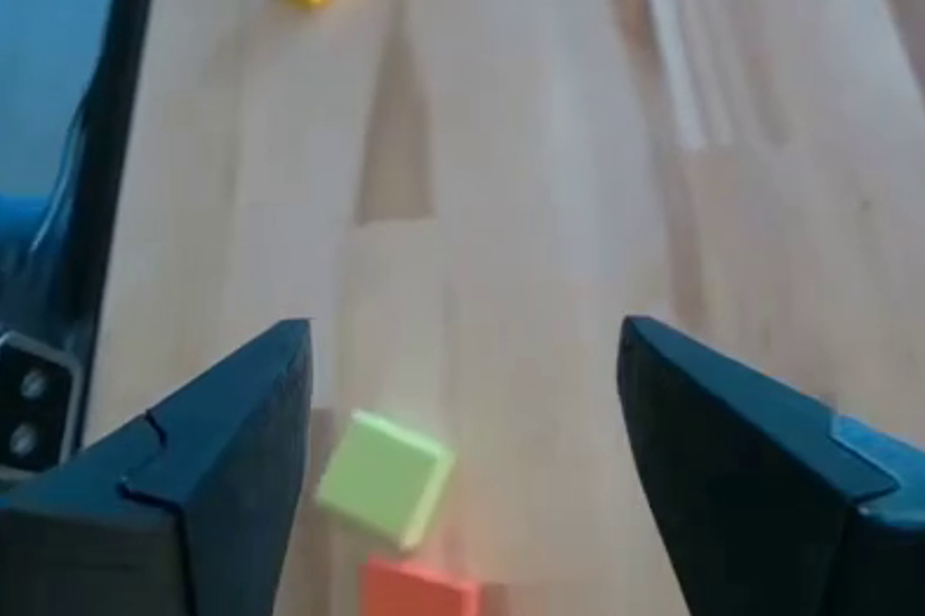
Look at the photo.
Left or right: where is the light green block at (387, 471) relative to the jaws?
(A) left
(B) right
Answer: (A)
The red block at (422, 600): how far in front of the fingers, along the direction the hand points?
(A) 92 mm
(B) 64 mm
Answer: (B)
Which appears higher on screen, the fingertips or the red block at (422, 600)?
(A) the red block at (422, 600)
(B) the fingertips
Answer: (B)
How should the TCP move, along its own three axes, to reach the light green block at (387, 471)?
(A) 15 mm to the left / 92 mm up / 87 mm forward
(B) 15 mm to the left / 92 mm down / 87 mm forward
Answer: (B)
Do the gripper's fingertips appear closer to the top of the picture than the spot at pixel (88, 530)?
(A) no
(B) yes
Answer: (B)
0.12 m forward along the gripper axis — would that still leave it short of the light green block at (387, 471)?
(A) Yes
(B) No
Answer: (B)
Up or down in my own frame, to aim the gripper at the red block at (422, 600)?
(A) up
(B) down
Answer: (B)
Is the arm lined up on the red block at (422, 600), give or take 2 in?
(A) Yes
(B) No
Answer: (B)
